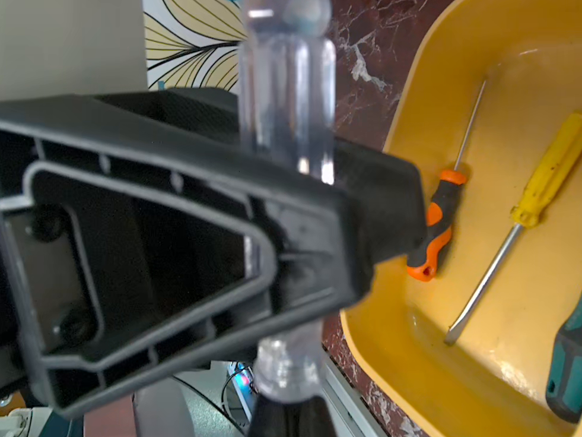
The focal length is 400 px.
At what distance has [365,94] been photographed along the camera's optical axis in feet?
1.374

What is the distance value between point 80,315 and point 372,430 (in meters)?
0.296

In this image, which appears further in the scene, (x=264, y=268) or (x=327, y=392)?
(x=327, y=392)

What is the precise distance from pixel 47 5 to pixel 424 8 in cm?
36.0

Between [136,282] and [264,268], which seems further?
[136,282]

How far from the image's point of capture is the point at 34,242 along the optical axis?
0.277 ft

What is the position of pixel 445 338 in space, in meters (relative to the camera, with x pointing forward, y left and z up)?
(0.285, -0.109, -0.078)

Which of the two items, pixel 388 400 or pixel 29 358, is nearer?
pixel 29 358

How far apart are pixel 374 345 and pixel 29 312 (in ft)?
0.759

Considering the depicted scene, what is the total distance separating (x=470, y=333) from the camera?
0.274 metres

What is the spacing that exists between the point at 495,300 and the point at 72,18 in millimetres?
268

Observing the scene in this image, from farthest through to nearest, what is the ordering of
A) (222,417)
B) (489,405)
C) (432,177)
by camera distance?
(222,417), (432,177), (489,405)

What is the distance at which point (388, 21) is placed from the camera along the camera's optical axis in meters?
0.411

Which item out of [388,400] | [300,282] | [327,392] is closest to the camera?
[300,282]

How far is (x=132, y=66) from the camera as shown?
0.114 meters

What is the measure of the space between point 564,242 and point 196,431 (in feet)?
1.645

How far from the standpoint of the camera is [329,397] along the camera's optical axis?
37.3cm

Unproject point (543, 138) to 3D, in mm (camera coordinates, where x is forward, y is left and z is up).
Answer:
(254, -165, 49)

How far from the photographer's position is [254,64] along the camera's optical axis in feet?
0.218

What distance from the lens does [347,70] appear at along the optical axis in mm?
453

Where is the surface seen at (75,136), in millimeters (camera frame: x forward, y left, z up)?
(72, 39, 14)

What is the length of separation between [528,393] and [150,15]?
61.1 centimetres

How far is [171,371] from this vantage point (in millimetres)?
78
